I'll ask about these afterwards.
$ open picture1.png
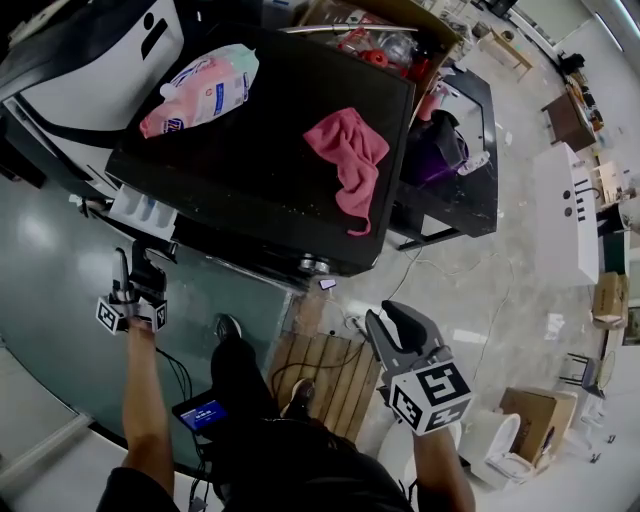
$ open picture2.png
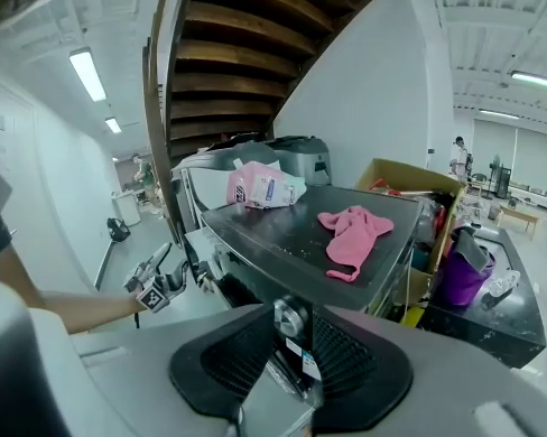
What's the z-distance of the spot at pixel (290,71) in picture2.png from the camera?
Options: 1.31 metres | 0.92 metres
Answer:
1.31 metres
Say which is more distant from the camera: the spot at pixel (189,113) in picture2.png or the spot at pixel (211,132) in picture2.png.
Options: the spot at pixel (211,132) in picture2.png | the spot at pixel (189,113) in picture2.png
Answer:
the spot at pixel (211,132) in picture2.png
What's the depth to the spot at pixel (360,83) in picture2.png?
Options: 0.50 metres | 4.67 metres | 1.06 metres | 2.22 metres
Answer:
1.06 metres
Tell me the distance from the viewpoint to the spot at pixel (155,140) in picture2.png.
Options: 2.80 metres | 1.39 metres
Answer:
1.39 metres
